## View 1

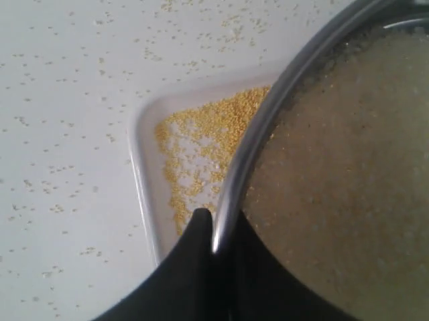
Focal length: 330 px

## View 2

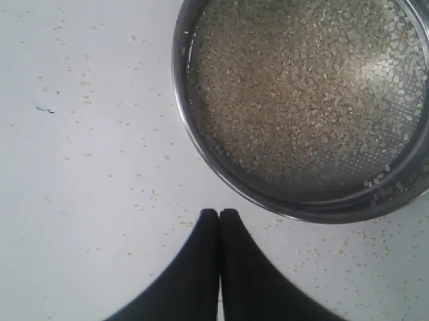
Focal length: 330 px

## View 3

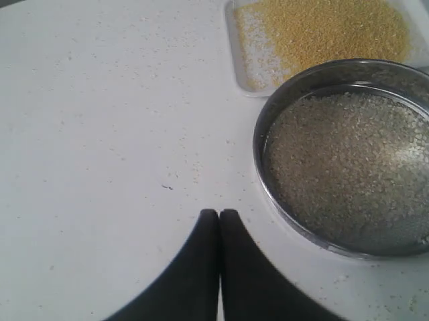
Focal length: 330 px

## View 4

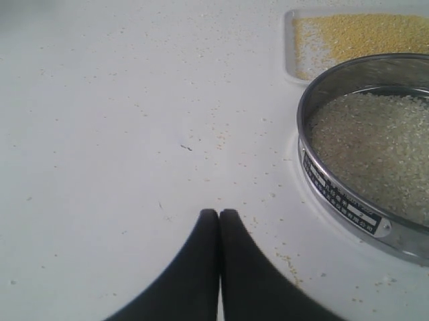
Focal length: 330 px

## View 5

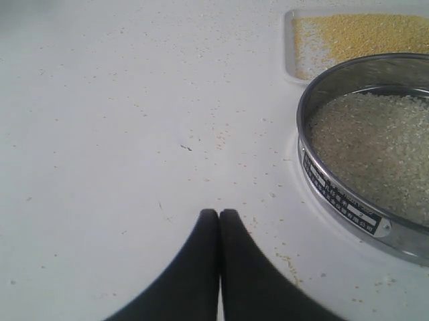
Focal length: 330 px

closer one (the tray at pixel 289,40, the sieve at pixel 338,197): The sieve.
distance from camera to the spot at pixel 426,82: 33.9 cm.
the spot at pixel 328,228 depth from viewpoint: 25.4 cm.
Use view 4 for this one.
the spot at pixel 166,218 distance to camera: 26.9 cm.
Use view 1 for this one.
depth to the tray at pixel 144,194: 22.6 cm.
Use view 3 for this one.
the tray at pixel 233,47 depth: 46.1 cm.
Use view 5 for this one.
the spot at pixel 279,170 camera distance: 29.7 cm.
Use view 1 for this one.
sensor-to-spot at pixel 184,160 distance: 23.0 cm.
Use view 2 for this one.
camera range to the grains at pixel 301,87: 25.3 cm.
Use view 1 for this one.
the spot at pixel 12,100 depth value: 23.0 cm.
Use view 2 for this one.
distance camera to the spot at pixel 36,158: 25.4 cm.
